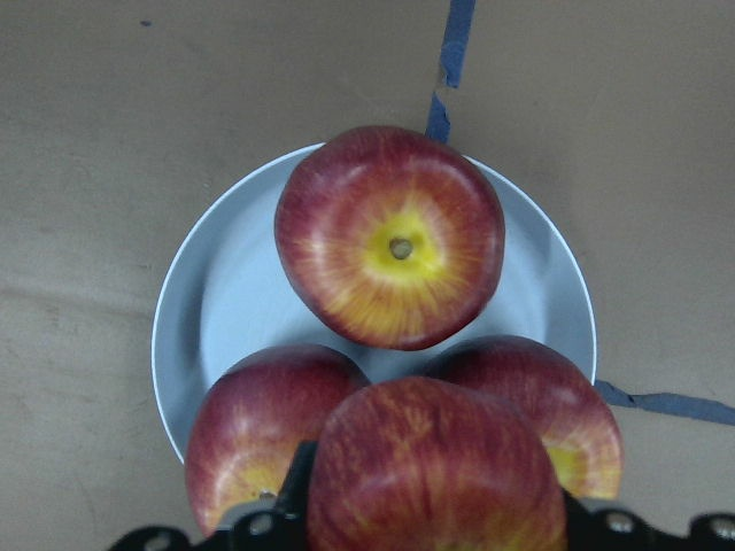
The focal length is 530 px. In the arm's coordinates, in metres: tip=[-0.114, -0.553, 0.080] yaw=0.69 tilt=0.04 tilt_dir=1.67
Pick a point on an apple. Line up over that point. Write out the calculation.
Apple: at (436, 470)
Where the gripper would land: (394, 392)
Gap right in the image ≈ 0.001 m
Gap up in the image ≈ 0.022 m, after correcting for the viewing angle (in raw pixels, the point is below the landing spot)
Image right, in the arm's axes = (cos(yaw), sin(yaw)) = (cos(0.69), sin(0.69)) = (0.771, 0.637)
Image up, in the arm's axes = (-sin(yaw), cos(yaw)) = (-0.637, 0.771)
Move = gap right × image right + gap up × image up = 0.001 × (0.771, 0.637) + 0.022 × (-0.637, 0.771) = (-0.013, 0.018) m
Goal = tip + move = (-0.114, -0.553) + (-0.013, 0.018) = (-0.127, -0.535) m
Length of the move = √((-0.013)² + 0.018²) = 0.022 m
Lined up before moving (within 0.02 m)? 0.022 ≥ 0.02, so no
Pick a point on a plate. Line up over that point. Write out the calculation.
Plate: at (230, 300)
Where the gripper would land: (394, 392)
Gap right in the image ≈ -0.070 m
Gap up in the image ≈ 0.044 m
Image right, in the arm's axes = (cos(yaw), sin(yaw)) = (cos(0.69), sin(0.69)) = (0.771, 0.637)
Image up, in the arm's axes = (-sin(yaw), cos(yaw)) = (-0.637, 0.771)
Move = gap right × image right + gap up × image up = -0.070 × (0.771, 0.637) + 0.044 × (-0.637, 0.771) = (-0.082, -0.011) m
Goal = tip + move = (-0.114, -0.553) + (-0.082, -0.011) = (-0.196, -0.564) m
Length of the move = √((-0.082)² + (-0.011)²) = 0.083 m
Lined up before moving (within 0.02 m)? 0.083 ≥ 0.02, so no
